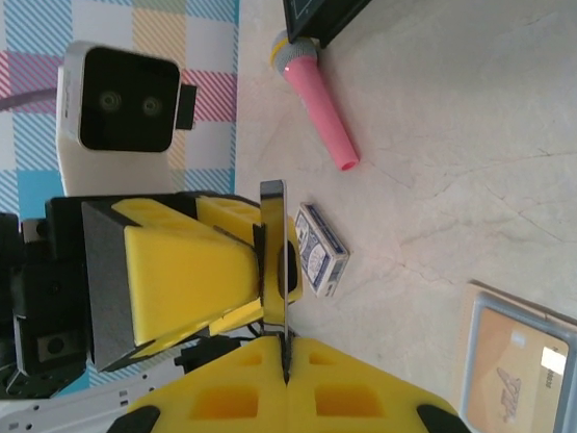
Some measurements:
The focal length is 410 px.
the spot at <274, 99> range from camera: 560mm
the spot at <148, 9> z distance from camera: 653mm
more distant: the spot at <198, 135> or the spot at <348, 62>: The spot at <198, 135>
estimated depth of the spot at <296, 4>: 410mm
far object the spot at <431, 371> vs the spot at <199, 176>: The spot at <199, 176>
